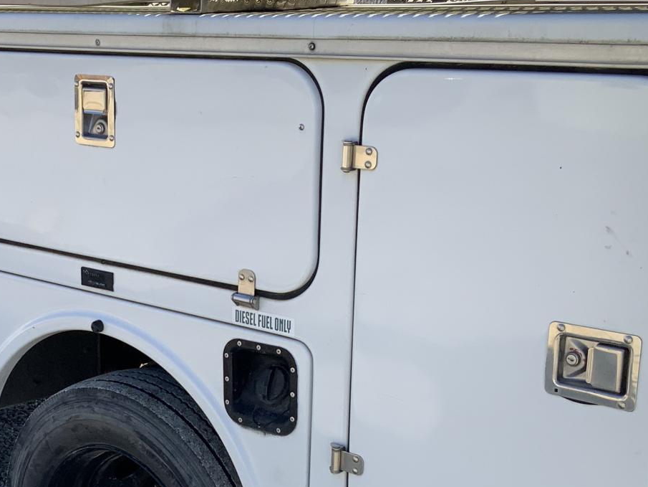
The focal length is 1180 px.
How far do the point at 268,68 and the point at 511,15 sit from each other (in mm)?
535

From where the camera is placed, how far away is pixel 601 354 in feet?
6.65

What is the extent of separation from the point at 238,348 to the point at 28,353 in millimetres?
854

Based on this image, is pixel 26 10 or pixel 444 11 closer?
pixel 444 11

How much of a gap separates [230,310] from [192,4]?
26.2 inches

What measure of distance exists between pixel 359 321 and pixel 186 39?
71cm

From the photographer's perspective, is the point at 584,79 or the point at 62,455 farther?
the point at 62,455

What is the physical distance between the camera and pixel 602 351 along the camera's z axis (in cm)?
202

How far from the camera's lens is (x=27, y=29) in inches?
109

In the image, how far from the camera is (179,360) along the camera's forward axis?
262 centimetres

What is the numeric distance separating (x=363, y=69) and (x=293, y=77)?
159mm

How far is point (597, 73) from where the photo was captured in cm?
198

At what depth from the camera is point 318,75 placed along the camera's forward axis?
2318 millimetres

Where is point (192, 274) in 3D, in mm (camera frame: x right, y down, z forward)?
(-284, 66, 2561)

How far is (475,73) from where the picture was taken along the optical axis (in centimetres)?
210

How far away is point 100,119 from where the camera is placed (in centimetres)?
269

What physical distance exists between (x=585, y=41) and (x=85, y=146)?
1.22m

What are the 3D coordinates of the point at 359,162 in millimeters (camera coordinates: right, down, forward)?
(63, -150, 2270)

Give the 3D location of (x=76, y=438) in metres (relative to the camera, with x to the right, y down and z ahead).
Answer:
(-0.61, 0.48, 2.87)

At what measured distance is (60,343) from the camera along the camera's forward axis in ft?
10.6
